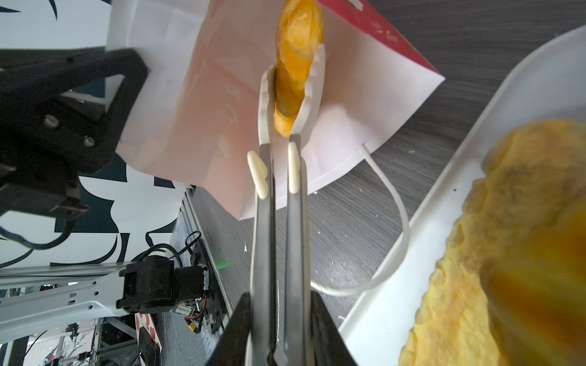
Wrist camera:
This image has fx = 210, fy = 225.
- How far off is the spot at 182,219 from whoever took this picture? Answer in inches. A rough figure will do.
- 26 in.
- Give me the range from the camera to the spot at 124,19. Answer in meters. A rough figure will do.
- 0.12 m.
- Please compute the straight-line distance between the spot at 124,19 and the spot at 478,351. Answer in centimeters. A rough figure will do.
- 27 cm.
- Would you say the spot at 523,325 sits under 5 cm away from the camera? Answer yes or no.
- No.
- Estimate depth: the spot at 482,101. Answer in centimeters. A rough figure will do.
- 15 cm.
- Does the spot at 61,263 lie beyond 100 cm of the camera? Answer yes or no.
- No.
